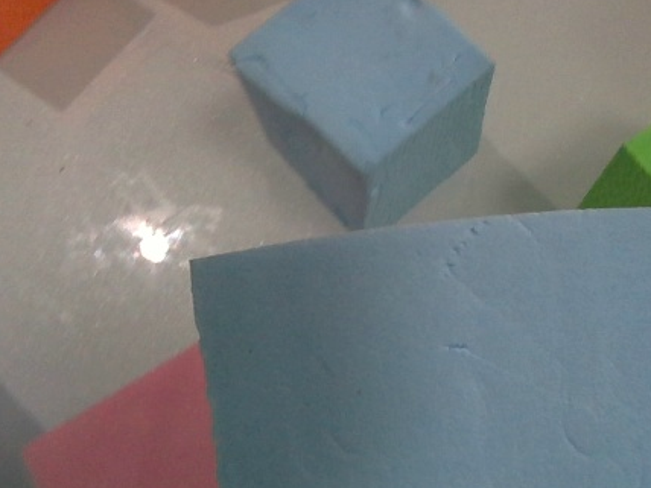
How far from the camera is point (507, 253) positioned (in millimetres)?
64

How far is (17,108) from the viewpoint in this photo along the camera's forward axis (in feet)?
0.913

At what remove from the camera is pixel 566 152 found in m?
0.241

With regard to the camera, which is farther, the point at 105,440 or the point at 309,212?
the point at 309,212

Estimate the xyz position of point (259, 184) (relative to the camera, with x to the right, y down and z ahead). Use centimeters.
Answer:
(-2.6, -2.4, 25.3)

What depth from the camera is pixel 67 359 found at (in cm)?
23.7

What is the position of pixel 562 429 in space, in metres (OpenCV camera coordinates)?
(0.025, 0.019, 0.060)

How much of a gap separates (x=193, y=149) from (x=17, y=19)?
0.097 m

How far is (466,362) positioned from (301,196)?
0.627ft

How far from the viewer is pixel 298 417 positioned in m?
0.063

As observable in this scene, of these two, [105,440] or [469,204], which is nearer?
[105,440]

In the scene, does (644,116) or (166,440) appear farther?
(644,116)

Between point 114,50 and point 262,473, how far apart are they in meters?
0.259

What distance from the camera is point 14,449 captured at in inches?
8.97

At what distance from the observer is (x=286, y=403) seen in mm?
64

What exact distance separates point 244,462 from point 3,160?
249 millimetres

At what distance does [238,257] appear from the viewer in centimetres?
6.9
